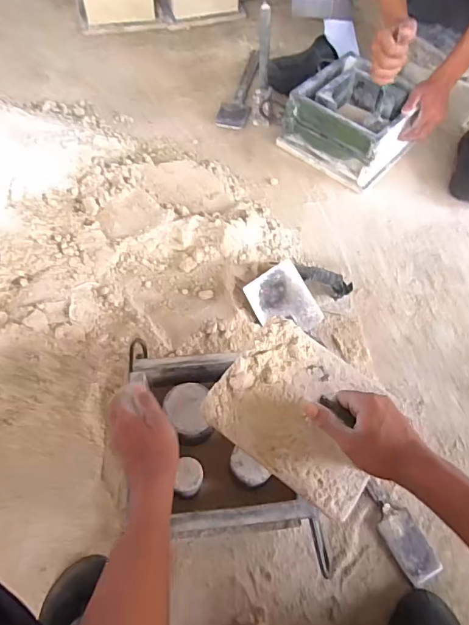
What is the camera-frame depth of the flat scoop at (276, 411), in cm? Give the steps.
Opposite edges: (226, 370), (368, 479)
Actual size across the view ~ 21.5 cm
Size in the image = sqrt((368 - 226)**2 + (479 - 370)**2) = 179 px
Focal length ~ 450 px
Depth = focal length * actual size / size in the image = 450 * 21.5 / 179 = 54.1 cm
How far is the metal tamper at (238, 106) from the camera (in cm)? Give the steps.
Opposite edges: (258, 51), (224, 127)
Actual size across the view ~ 22.0 cm
Size in the image = sqrt((258 - 224)**2 + (127 - 51)**2) = 83 px
Depth = focal length * actual size / size in the image = 450 * 22.0 / 83 = 119.3 cm
